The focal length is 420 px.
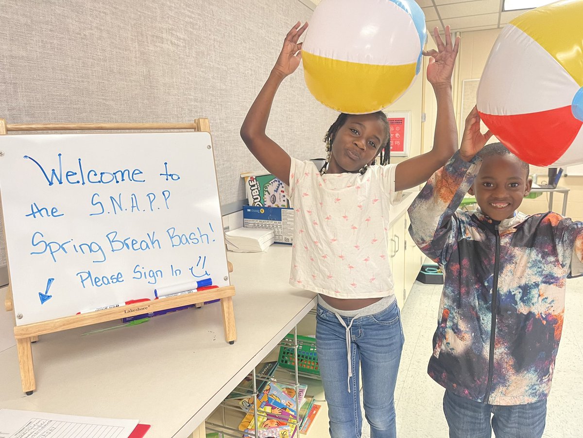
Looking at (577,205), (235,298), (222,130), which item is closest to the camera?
(235,298)

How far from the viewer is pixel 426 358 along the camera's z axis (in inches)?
97.6

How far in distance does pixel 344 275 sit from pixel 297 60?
2.14 ft

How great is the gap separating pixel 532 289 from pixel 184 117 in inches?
56.1

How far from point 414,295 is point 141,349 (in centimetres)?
277

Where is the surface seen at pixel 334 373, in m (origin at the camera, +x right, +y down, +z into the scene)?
(0.13, 0.47, 1.27)

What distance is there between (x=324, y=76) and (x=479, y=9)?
206 inches

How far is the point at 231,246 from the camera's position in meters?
1.96

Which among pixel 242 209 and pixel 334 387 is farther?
pixel 242 209

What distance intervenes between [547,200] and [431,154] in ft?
19.9

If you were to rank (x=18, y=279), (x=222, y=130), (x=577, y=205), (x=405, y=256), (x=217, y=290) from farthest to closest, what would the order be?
1. (x=577, y=205)
2. (x=405, y=256)
3. (x=222, y=130)
4. (x=217, y=290)
5. (x=18, y=279)

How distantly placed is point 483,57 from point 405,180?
6.23 m

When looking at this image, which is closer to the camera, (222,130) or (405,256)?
(222,130)

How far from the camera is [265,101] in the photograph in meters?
1.24

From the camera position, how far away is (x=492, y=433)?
1828mm

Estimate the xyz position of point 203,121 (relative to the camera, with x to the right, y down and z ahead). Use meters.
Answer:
(-0.24, -0.27, 1.16)

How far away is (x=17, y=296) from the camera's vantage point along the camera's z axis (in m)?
0.91

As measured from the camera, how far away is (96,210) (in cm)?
100

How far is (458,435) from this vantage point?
125cm

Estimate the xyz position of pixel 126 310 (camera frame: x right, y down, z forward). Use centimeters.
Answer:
(-39, 22, 100)

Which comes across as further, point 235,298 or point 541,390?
point 235,298

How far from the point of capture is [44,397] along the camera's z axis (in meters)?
0.90

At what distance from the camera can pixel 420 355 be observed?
251 centimetres
